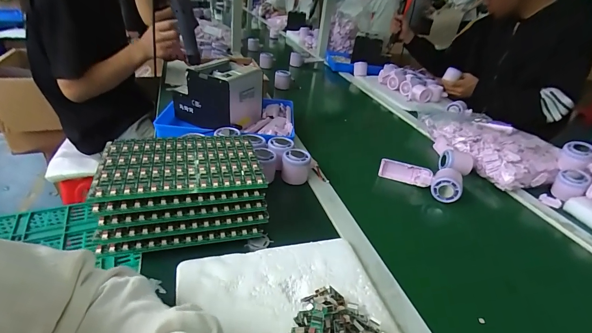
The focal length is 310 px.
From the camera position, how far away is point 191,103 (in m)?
0.716

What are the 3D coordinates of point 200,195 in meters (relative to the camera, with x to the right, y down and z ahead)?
(-0.133, 0.041, 0.435)

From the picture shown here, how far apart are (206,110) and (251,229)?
13.79 inches

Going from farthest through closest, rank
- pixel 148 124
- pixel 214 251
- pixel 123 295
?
pixel 148 124 → pixel 214 251 → pixel 123 295

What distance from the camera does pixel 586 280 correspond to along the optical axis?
0.631m

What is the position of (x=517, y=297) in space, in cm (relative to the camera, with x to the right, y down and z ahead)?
(49.1, 29.0, 69.6)

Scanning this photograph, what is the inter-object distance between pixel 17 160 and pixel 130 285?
5.070ft

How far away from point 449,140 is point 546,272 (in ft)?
1.186

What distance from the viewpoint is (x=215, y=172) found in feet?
1.516

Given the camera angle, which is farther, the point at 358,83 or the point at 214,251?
the point at 358,83

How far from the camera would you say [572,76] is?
107.0cm

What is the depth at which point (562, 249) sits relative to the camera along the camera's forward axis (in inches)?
26.27

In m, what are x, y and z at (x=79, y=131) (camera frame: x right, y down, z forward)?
(-0.631, -0.102, 0.913)

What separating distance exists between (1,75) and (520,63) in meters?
1.744

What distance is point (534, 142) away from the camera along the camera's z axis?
768 millimetres

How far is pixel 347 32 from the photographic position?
1.500 metres

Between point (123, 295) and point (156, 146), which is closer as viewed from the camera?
point (123, 295)

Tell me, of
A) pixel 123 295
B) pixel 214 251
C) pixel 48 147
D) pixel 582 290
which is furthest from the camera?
pixel 48 147

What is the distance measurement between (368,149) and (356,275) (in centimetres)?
124.7

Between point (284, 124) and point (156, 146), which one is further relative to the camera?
point (284, 124)

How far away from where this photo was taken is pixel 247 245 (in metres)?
0.464

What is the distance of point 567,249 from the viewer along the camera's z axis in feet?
2.170

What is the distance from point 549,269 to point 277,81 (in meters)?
0.901
